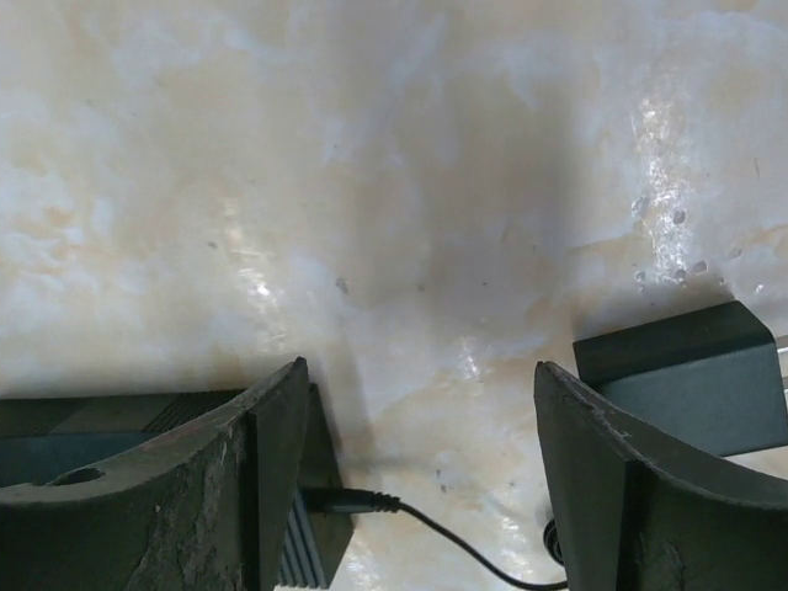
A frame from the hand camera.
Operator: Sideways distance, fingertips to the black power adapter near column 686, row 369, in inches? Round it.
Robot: 3 inches right
